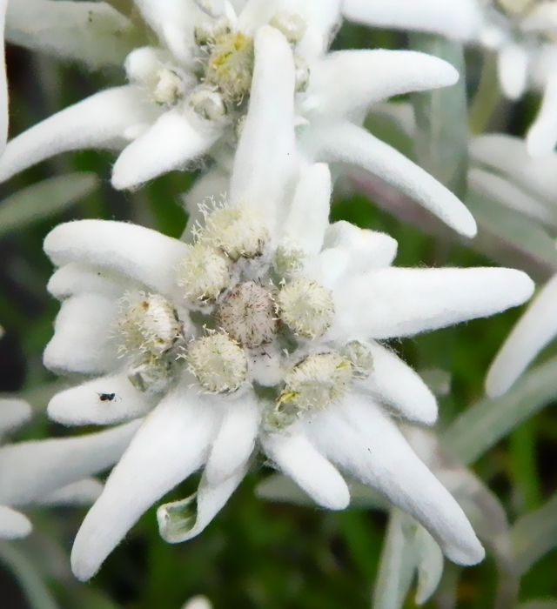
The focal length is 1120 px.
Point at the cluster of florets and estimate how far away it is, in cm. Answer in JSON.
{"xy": [242, 323], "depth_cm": 10.1}
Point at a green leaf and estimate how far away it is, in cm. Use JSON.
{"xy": [442, 117], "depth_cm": 13.3}
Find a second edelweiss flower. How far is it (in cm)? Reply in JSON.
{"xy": [257, 351], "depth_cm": 10.2}
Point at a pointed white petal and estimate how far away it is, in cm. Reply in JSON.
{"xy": [267, 132], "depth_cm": 10.7}
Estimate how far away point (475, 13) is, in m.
0.131
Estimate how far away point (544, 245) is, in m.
0.141
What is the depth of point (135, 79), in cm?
11.7
